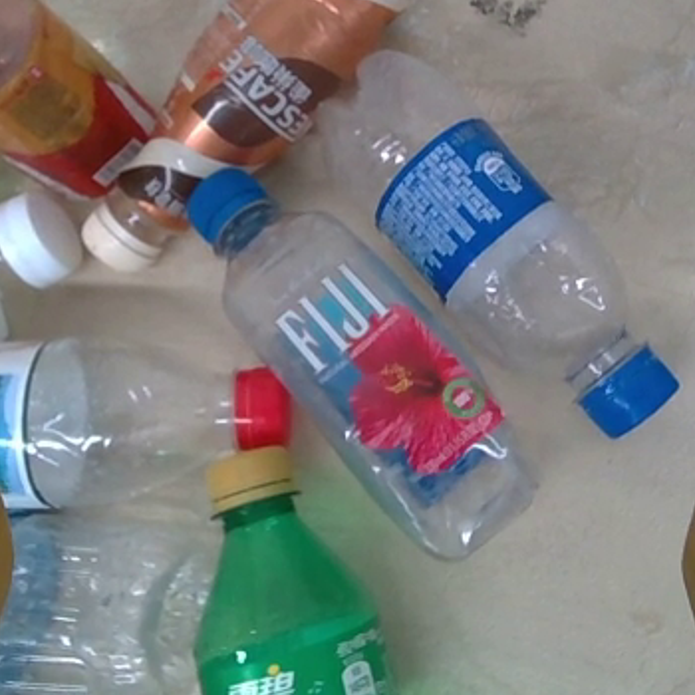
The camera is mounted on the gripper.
[request] Suppose the image is a map with north at the bottom. Is the brown Nescafe bottle @ (257, 64) north of the blue label @ (461, 199)?
[reply] no
[request] With x increasing to the right across the image, is the x-coordinate of the green soda bottle @ (286, 620) greater than that of the blue label @ (461, 199)?
[reply] no
[request] Tallying items from right to left across the image, does the blue label @ (461, 199) get tallied before the green soda bottle @ (286, 620)?
[reply] yes
